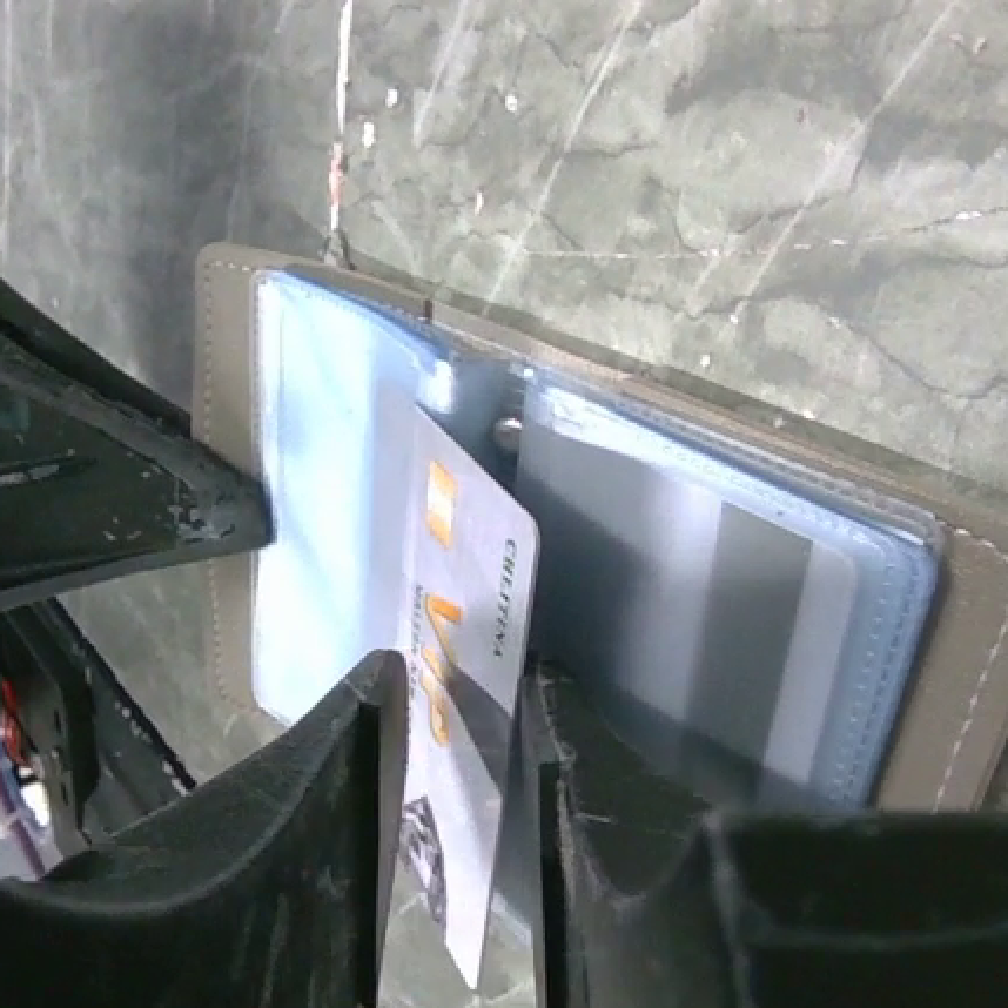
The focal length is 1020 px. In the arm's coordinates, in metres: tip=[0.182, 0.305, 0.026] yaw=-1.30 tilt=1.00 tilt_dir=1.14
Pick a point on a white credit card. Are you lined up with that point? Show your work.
White credit card: pixel (468, 529)
Spot straight below the gripper: (478, 673)
Offset right in the image ~ -0.002 m
Offset up in the image ~ 0.021 m
Image right, in the arm's axes = (cos(yaw), sin(yaw)) = (cos(-1.30), sin(-1.30)) = (0.267, -0.964)
Image up, in the arm's axes = (-sin(yaw), cos(yaw)) = (0.964, 0.267)
Move = offset right * image right + offset up * image up = -0.002 * (0.267, -0.964) + 0.021 * (0.964, 0.267) = (0.020, 0.008) m
New position = tip + move = (0.182, 0.305) + (0.020, 0.008) = (0.202, 0.313) m
Length of the move = sqrt(0.020**2 + 0.008**2) = 0.022 m
Lined up (within 0.02 m)? 0.022 >= 0.02, so no
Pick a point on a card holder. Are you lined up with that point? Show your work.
Card holder: pixel (1002, 567)
Spot straight below the gripper: (478, 673)
Offset right in the image ~ 0.065 m
Offset up in the image ~ 0.030 m
Image right, in the arm's axes = (cos(yaw), sin(yaw)) = (cos(-1.30), sin(-1.30)) = (0.267, -0.964)
Image up, in the arm's axes = (-sin(yaw), cos(yaw)) = (0.964, 0.267)
Move = offset right * image right + offset up * image up = 0.065 * (0.267, -0.964) + 0.030 * (0.964, 0.267) = (0.046, -0.055) m
New position = tip + move = (0.182, 0.305) + (0.046, -0.055) = (0.228, 0.250) m
Length of the move = sqrt(0.046**2 + (-0.055)**2) = 0.072 m
Lined up (within 0.02 m)? 0.072 >= 0.02, so no
